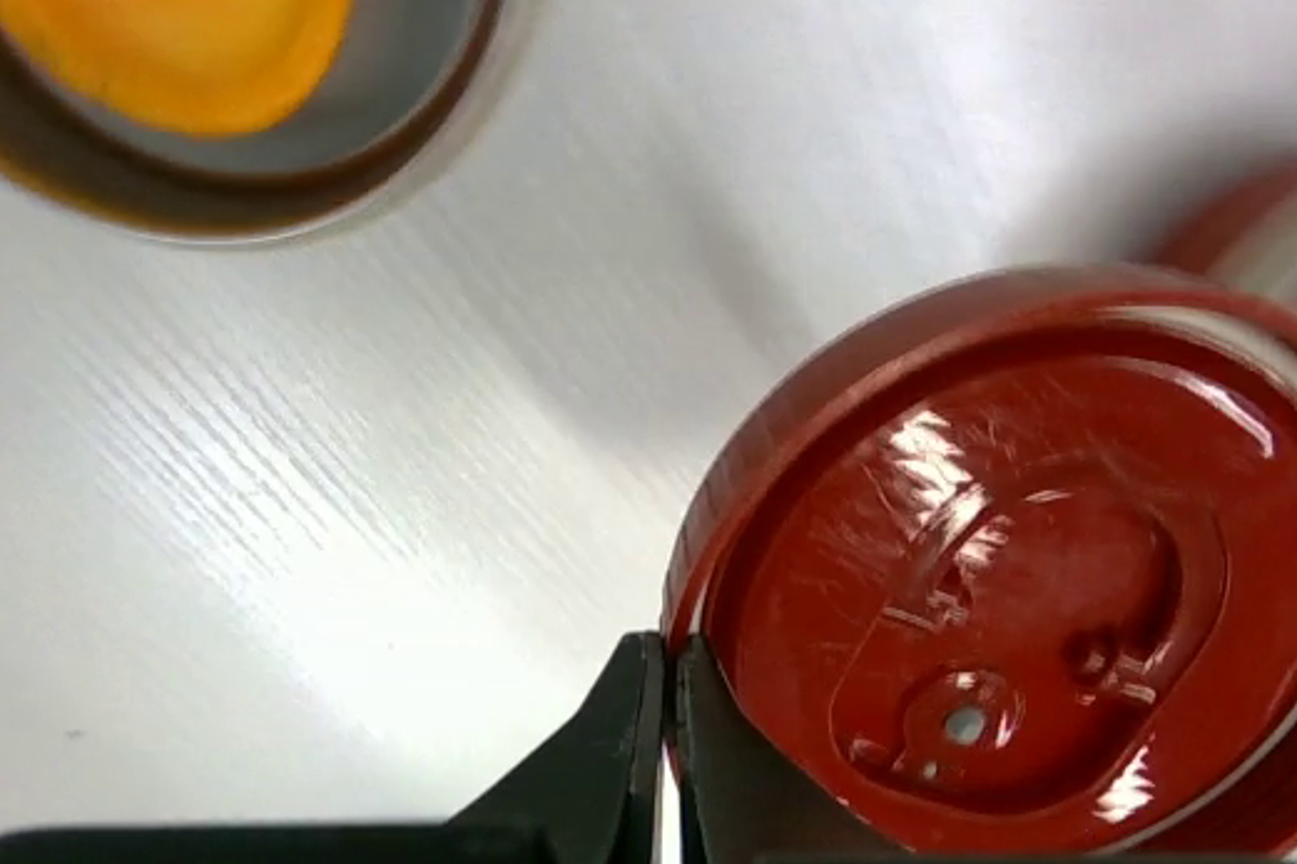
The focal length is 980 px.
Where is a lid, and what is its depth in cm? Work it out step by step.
Location: (202, 33)
Edges: (8, 34), (342, 34)
Span in the image = 342 - 8 = 334 px
True span ≈ 5.5 cm
Distance = focal length × true span / span in the image = 980 × 5.5 / 334 = 16.1 cm
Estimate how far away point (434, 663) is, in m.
0.27
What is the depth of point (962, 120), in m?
0.24
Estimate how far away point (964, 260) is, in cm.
25.4
